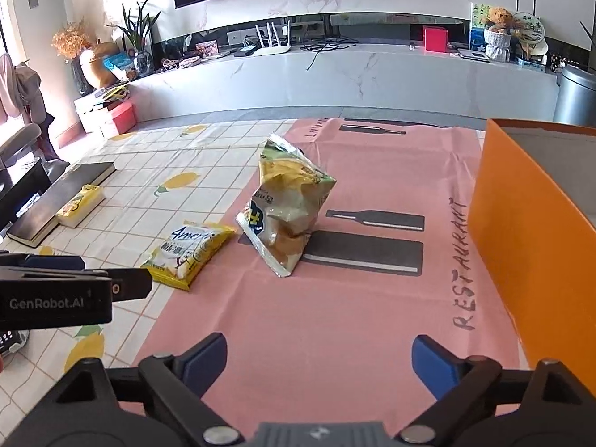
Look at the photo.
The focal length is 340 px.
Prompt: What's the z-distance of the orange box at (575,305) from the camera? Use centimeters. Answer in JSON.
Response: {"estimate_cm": 15.1}

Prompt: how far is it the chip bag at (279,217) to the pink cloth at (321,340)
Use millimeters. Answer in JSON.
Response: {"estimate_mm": 111}

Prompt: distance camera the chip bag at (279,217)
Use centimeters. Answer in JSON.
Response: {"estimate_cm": 28.6}

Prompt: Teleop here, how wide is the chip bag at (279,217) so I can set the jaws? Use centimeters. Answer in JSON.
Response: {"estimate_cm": 5.9}

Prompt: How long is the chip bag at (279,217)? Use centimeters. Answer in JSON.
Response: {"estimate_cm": 9.6}

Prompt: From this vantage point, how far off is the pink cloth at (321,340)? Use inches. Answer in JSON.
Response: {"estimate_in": 9.5}

